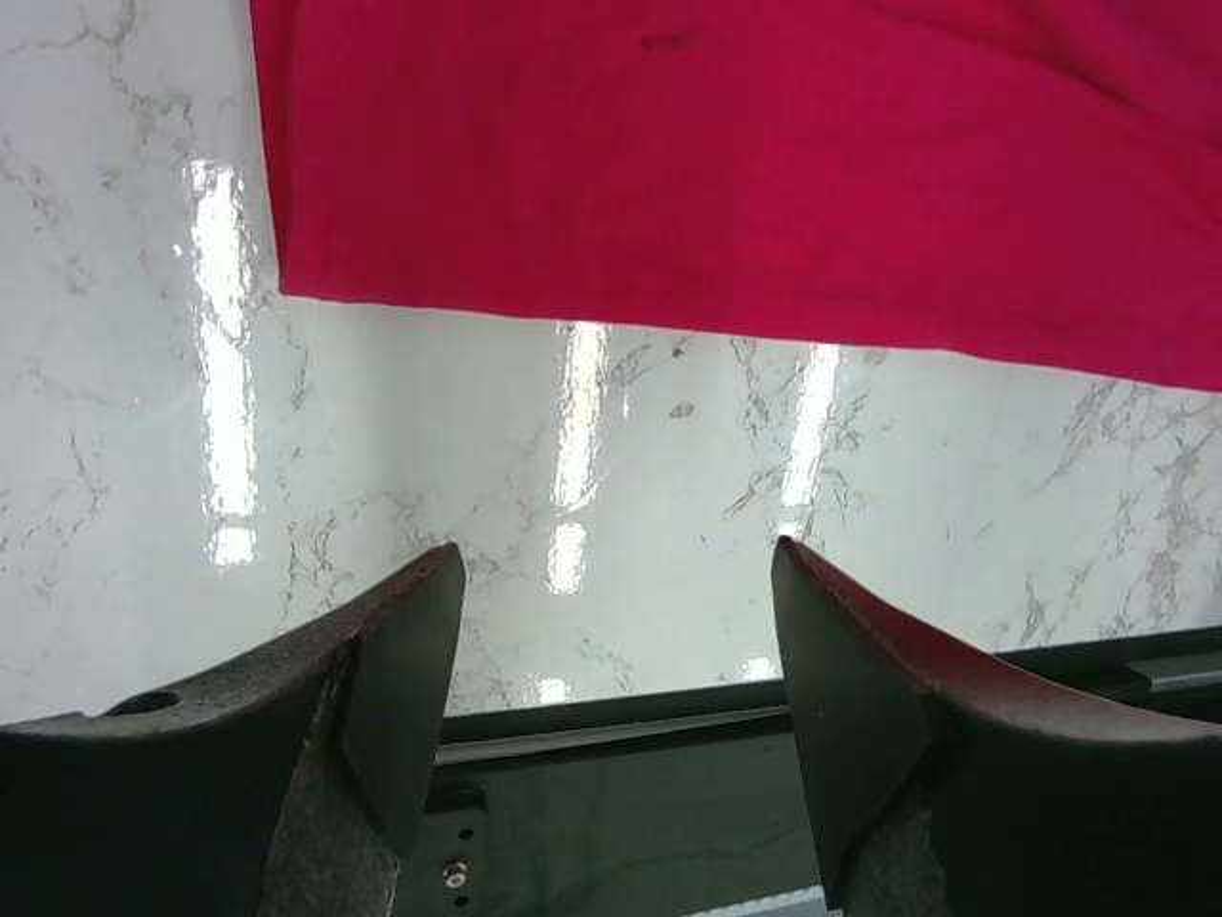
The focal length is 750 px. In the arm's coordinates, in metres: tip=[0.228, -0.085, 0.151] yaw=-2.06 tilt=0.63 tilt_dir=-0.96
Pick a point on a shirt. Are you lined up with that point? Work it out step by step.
Shirt: at (764, 153)
Spot straight below the gripper: (495, 392)
Gap right in the picture ≈ 0.103 m
Gap up in the picture ≈ 0.085 m
Picture right, in the arm's axes = (cos(yaw), sin(yaw)) = (cos(-2.06), sin(-2.06)) = (-0.470, -0.883)
Picture up, in the arm's axes = (-sin(yaw), cos(yaw)) = (0.883, -0.470)
Move = gap right × picture right + gap up × picture up = 0.103 × (-0.470, -0.883) + 0.085 × (0.883, -0.470) = (0.027, -0.131) m
Target = tip + move = (0.228, -0.085) + (0.027, -0.131) = (0.255, -0.216) m
Distance to move = √(0.027² + (-0.131)²) = 0.134 m
Lined up (within 0.02 m)? 0.134 ≥ 0.02, so no
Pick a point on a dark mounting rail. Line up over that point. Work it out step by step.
Dark mounting rail: at (611, 736)
Spot straight below the gripper: (495, 392)
Gap right in the picture ≈ 0.047 m
Gap up in the picture ≈ -0.173 m
Picture right, in the arm's axes = (cos(yaw), sin(yaw)) = (cos(-2.06), sin(-2.06)) = (-0.470, -0.883)
Picture up, in the arm's axes = (-sin(yaw), cos(yaw)) = (0.883, -0.470)
Move = gap right × picture right + gap up × picture up = 0.047 × (-0.470, -0.883) + (-0.173) × (0.883, -0.470) = (-0.175, 0.040) m
Target = tip + move = (0.228, -0.085) + (-0.175, 0.040) = (0.053, -0.045) m
Distance to move = √((-0.175)² + 0.040²) = 0.180 m
Already lined up (within 0.02 m)? 0.180 ≥ 0.02, so no
